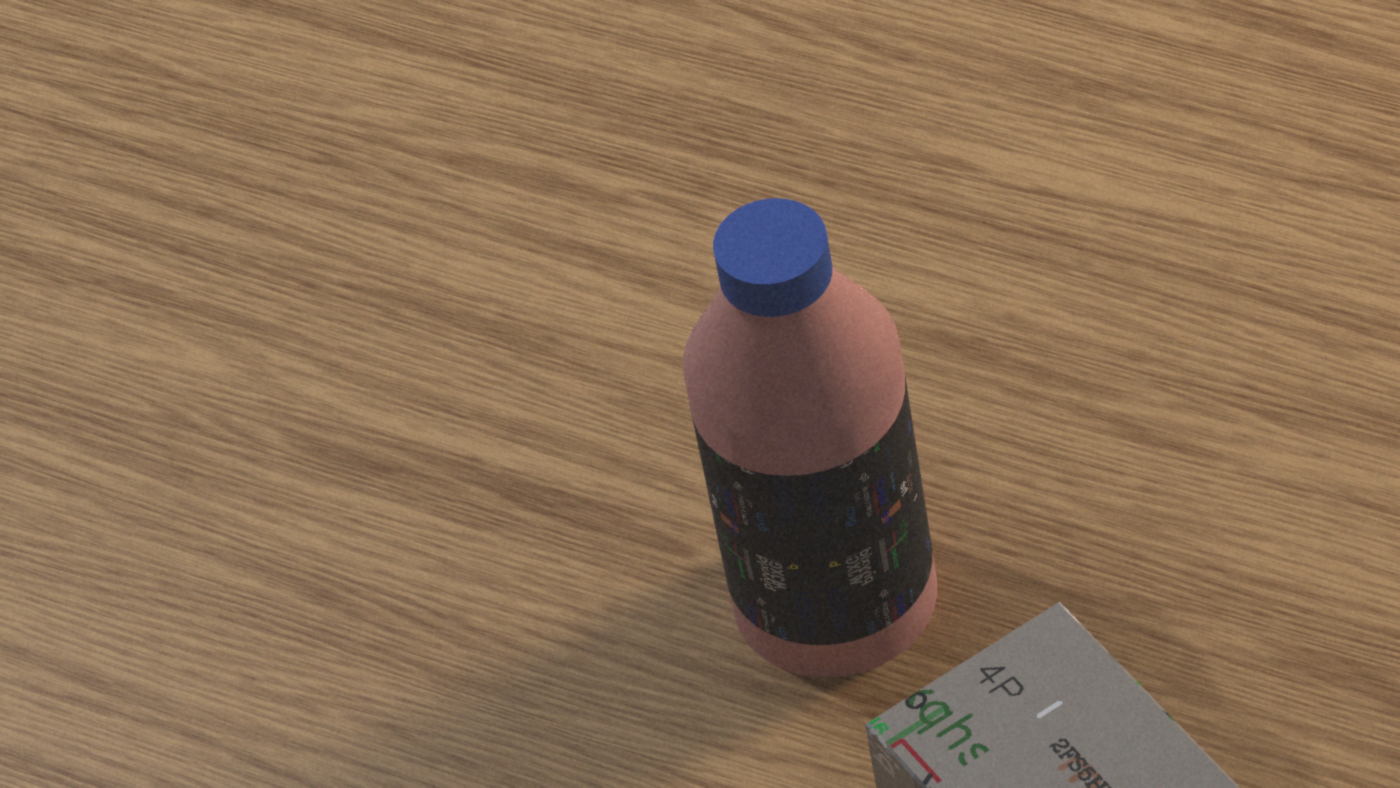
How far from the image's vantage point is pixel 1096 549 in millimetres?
1358

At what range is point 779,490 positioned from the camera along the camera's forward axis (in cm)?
127.9

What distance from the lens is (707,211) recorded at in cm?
146.2

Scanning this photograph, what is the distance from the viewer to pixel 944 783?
3.981 feet

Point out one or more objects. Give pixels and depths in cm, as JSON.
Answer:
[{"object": "bottle", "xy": [808, 450], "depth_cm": 126.6}]

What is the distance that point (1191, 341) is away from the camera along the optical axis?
4.603 feet

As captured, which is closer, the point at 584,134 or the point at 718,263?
the point at 718,263

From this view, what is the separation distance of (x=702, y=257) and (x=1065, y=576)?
169mm

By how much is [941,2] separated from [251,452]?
0.266 m

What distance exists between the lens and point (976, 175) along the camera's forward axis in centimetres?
145.7

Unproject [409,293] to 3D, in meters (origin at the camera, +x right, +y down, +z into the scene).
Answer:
(-0.088, -0.031, 1.457)

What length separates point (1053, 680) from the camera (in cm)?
123.0

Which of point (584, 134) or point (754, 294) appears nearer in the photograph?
point (754, 294)

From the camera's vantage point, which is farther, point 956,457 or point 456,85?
point 456,85

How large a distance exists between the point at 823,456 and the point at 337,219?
0.266 metres

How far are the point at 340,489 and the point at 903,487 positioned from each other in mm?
195

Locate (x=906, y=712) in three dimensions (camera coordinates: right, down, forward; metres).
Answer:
(0.053, 0.082, 1.229)

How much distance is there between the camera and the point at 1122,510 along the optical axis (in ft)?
4.481
